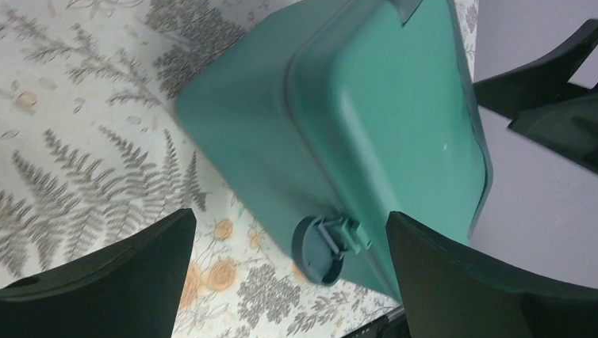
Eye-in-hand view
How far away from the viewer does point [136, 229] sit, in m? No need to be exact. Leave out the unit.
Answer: 0.24
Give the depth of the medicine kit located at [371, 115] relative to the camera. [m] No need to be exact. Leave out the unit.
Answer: 0.16
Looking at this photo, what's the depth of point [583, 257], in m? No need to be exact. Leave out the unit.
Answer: 0.64
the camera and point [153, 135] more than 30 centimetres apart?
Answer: No
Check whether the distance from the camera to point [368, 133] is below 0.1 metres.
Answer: No
